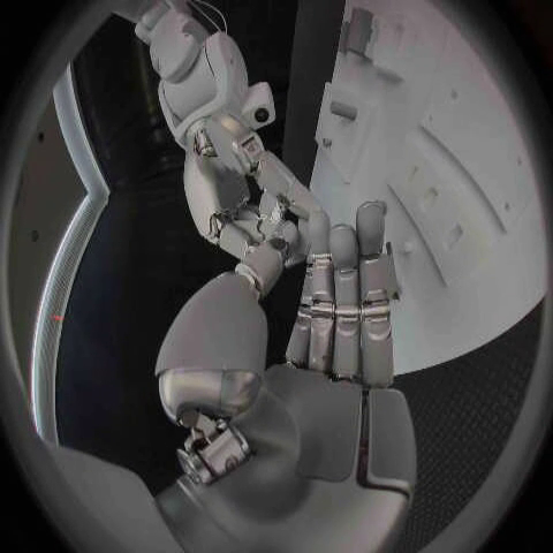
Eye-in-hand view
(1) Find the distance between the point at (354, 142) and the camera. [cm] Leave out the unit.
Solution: 17.5
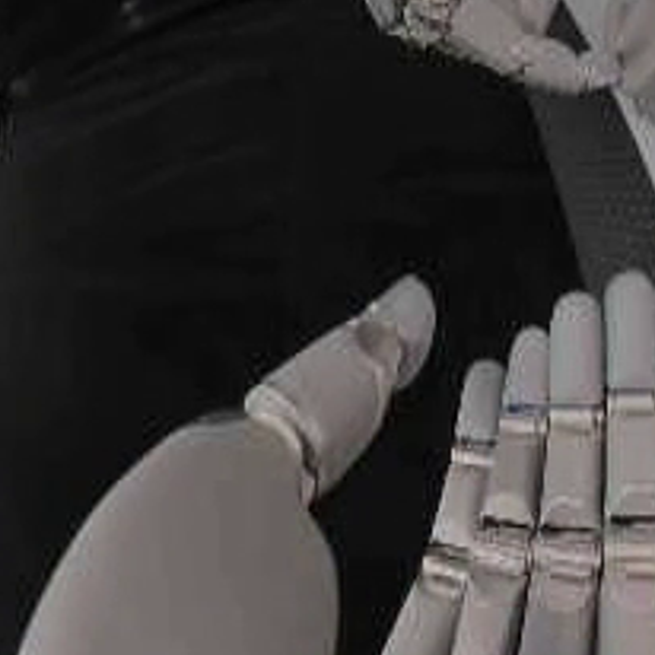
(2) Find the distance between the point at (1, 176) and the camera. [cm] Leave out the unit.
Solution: 128.5
